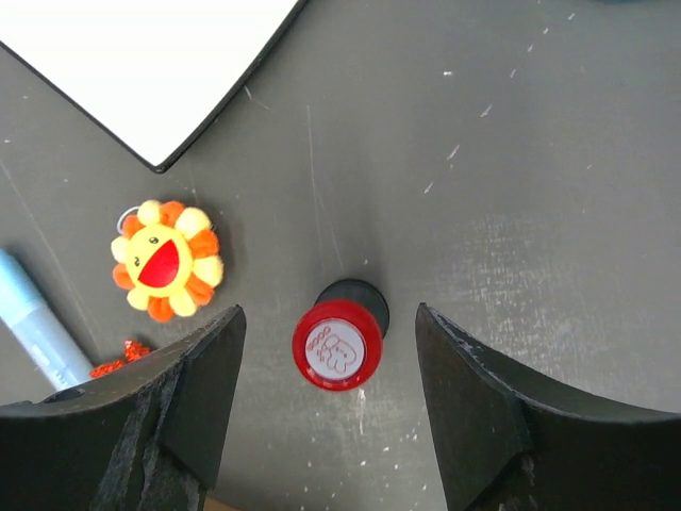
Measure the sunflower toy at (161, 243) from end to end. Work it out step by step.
True size: about 6.4 cm
Endpoints: (153, 200), (176, 314)
Size in the image = sqrt((176 - 153)^2 + (314 - 200)^2) = 116 px
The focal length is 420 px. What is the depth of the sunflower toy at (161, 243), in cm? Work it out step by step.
Depth = focal length * true size / size in the image = 420 * 6.4 / 116 = 23.2 cm
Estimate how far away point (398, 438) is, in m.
0.23
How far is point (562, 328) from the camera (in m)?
0.22
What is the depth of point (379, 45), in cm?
22.5
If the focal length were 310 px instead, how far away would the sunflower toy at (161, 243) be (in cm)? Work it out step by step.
Depth = focal length * true size / size in the image = 310 * 6.4 / 116 = 17.1 cm
